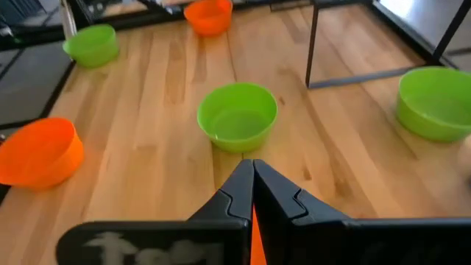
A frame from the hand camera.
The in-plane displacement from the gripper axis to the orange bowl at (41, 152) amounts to 329 mm left and 114 mm down.
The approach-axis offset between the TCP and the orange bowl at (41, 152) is 256 mm.
